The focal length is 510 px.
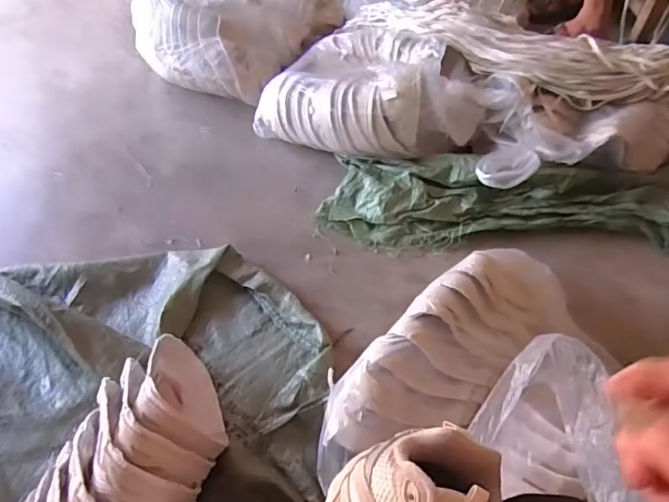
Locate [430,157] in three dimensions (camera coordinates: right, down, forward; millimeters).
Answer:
(205, -201, 1087)

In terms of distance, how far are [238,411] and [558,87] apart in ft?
2.902

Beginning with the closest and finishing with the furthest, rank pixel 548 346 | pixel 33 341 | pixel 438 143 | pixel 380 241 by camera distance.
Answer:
pixel 548 346 < pixel 33 341 < pixel 380 241 < pixel 438 143

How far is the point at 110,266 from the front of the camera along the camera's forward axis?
0.910 metres

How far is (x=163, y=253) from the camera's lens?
37.39 inches

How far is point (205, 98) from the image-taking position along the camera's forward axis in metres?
1.288

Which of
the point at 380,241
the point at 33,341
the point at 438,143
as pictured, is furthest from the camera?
the point at 438,143

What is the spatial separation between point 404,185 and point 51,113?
86.3 cm

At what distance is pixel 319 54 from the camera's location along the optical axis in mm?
1183

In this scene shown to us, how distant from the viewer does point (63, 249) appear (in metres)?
0.955

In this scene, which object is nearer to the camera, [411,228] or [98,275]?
[98,275]

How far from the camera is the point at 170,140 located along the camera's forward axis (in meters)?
1.192

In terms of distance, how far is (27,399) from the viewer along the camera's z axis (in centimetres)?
77.1

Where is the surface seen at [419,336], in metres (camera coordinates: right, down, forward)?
(0.112, 0.113, 0.672)

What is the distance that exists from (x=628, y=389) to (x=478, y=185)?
83.2cm

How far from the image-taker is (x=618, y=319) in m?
0.933

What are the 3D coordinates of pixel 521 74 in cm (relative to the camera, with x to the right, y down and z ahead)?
(38.3, -36.1, 103.9)

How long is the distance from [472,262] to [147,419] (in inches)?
18.86

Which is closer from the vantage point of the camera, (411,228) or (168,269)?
(168,269)

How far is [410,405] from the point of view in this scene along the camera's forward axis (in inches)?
26.53

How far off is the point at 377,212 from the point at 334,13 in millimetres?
656

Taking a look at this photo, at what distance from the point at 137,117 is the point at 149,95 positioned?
0.304 ft
